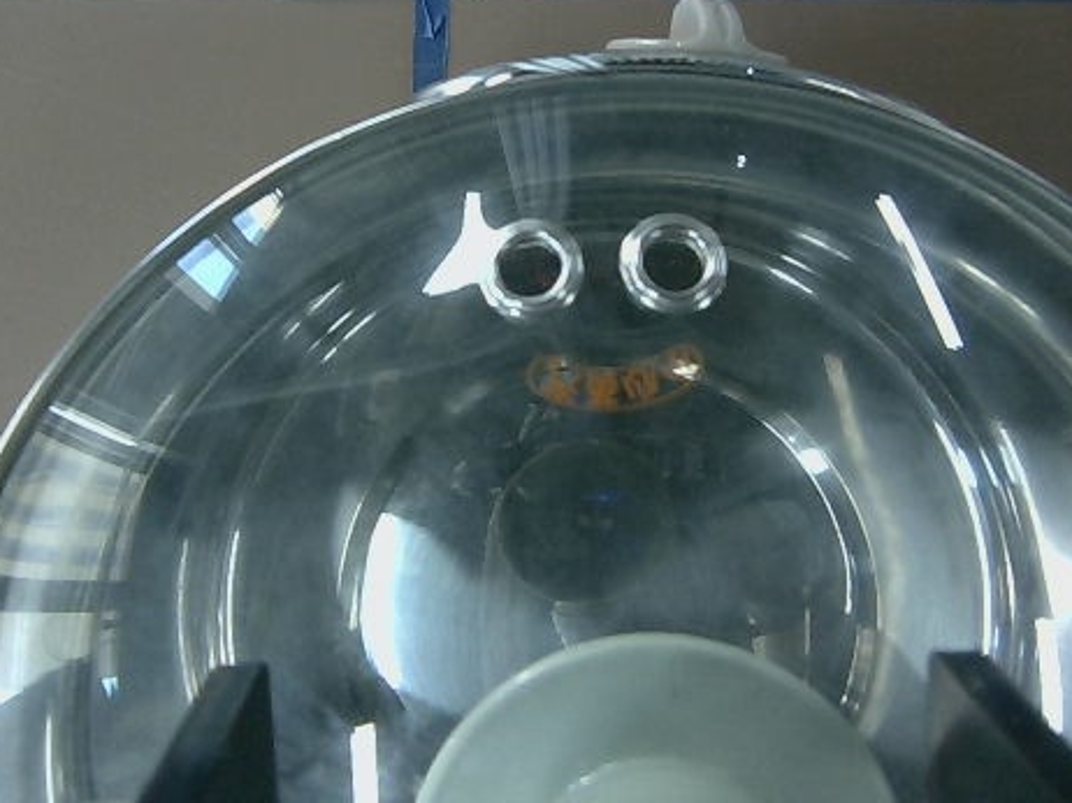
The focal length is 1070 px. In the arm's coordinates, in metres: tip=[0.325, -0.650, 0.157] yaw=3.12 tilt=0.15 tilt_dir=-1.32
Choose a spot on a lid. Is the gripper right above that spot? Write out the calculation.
Lid: at (623, 358)
Going straight down, the gripper lands at: (592, 679)
Offset right in the picture ~ 0.012 m
Offset up in the picture ~ 0.045 m
Picture right, in the arm's axes = (cos(yaw), sin(yaw)) = (cos(3.12), sin(3.12)) = (-1.000, 0.022)
Picture up, in the arm's axes = (-sin(yaw), cos(yaw)) = (-0.022, -1.000)
Move = offset right * picture right + offset up * picture up = 0.012 * (-1.000, 0.022) + 0.045 * (-0.022, -1.000) = (-0.013, -0.045) m
Goal = tip + move = (0.325, -0.650) + (-0.013, -0.045) = (0.312, -0.695) m
Length of the move = sqrt((-0.013)**2 + (-0.045)**2) = 0.047 m
Lined up (within 0.02 m)? 0.047 >= 0.02, so no
